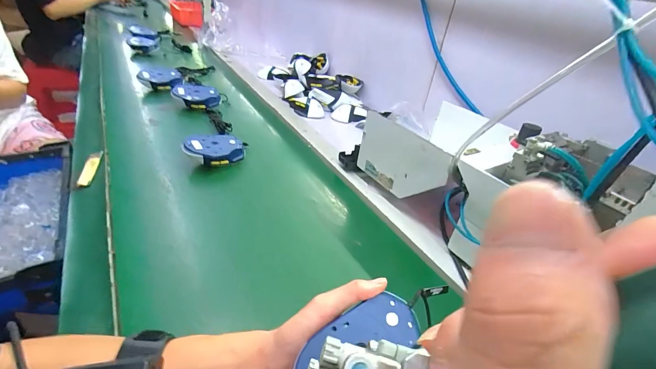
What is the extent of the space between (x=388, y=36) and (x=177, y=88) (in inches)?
28.49

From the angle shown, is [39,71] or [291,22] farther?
[39,71]

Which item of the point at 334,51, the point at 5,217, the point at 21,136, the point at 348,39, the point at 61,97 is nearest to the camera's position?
the point at 5,217

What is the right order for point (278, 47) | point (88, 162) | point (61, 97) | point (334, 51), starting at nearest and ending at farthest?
1. point (88, 162)
2. point (334, 51)
3. point (278, 47)
4. point (61, 97)

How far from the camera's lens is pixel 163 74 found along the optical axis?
3.248 feet

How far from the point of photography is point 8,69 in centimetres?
103.8

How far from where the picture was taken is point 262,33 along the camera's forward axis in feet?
6.125

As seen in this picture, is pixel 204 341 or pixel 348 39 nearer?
pixel 204 341

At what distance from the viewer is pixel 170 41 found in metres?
1.435

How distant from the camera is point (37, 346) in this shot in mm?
274

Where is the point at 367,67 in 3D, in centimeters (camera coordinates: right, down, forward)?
(17.2, -50.9, 142.6)

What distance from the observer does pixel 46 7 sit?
1.807 m

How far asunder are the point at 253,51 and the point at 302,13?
0.283m

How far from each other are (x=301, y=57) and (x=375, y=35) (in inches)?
11.20

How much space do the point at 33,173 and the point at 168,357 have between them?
0.844 metres

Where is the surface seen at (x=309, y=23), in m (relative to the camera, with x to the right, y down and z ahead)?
(-0.086, -0.731, 1.495)

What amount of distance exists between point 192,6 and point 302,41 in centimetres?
66.7

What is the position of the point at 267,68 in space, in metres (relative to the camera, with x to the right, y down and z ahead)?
(-0.218, -0.418, 1.187)

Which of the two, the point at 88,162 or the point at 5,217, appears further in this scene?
the point at 5,217

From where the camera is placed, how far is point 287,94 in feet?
3.252

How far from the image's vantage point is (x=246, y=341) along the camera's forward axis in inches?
11.31

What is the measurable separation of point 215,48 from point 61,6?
1093 millimetres

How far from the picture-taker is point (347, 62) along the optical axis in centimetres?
150.4
